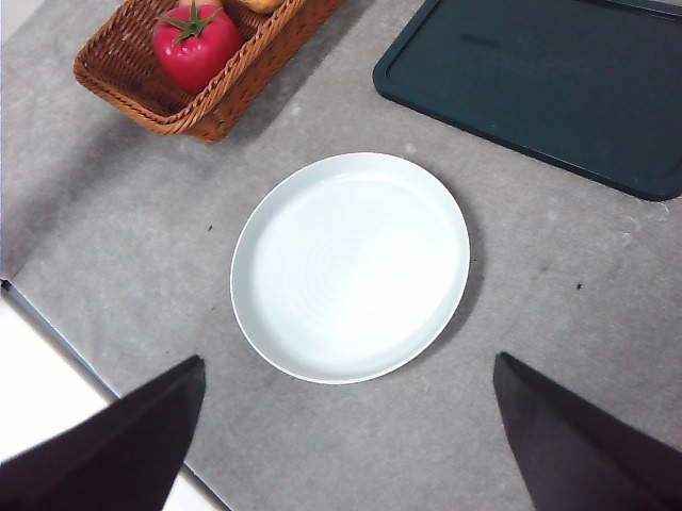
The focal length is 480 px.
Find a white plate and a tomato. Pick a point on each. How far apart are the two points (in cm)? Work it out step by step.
White plate: at (351, 267), depth ~ 37.1 cm
Tomato: at (194, 44), depth ~ 44.7 cm
Difference in the image plane ~ 25.1 cm
Depth difference = 44.7 - 37.1 = 7.6 cm
Total distance = sqrt(difference in the image plane**2 + depth difference**2) = sqrt(25.1**2 + 7.6**2) = 26.2 cm
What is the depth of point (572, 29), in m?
0.400
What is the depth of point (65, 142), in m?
0.538
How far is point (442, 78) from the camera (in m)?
0.419
